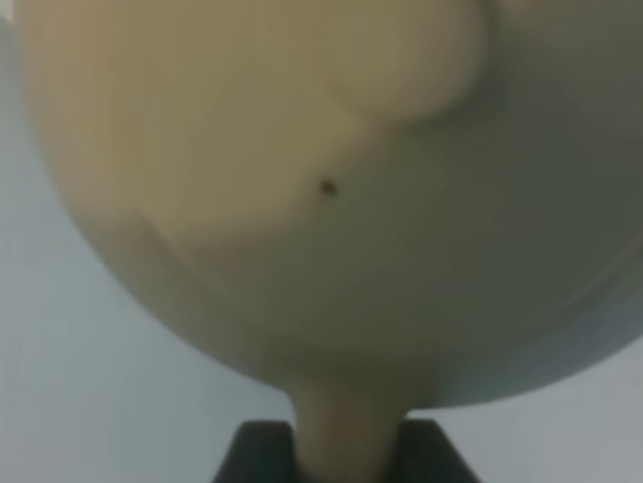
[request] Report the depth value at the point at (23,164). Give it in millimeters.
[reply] It's about 436 millimeters away.
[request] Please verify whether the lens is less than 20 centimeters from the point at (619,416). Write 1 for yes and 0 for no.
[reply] 0
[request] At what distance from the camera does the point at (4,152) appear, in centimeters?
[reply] Somewhere near 43.3 centimeters.
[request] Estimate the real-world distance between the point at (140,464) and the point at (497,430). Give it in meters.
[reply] I'd say 0.152 meters.
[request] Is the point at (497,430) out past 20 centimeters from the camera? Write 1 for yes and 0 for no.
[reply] 1
